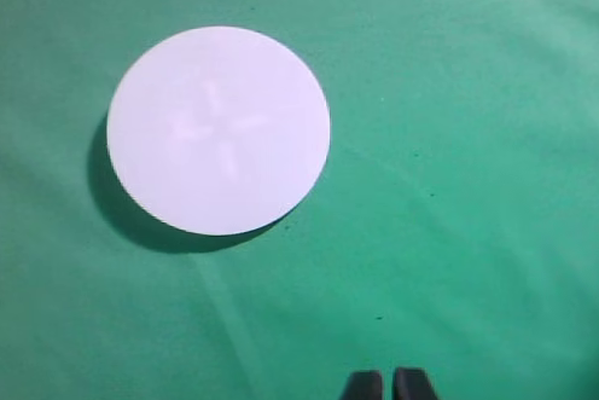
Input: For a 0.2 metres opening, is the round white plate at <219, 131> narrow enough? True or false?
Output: true
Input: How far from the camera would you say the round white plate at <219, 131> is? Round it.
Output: 33 centimetres from the camera.
